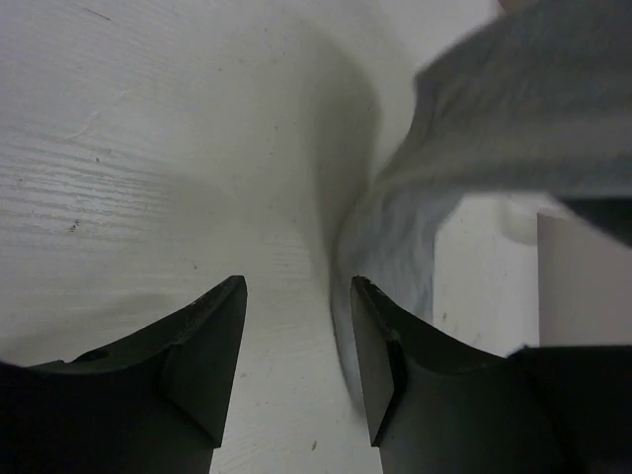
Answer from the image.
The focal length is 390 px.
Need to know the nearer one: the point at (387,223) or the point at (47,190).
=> Should be the point at (47,190).
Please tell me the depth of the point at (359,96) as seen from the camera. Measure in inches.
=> The depth is 11.1 inches.
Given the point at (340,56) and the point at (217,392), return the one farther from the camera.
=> the point at (340,56)
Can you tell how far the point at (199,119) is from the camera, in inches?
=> Close to 7.3 inches.
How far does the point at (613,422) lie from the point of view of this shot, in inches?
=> Somewhere near 1.2 inches.
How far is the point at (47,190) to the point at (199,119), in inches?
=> Straight line: 2.9 inches.
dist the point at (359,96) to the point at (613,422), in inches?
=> Estimated: 11.0 inches.
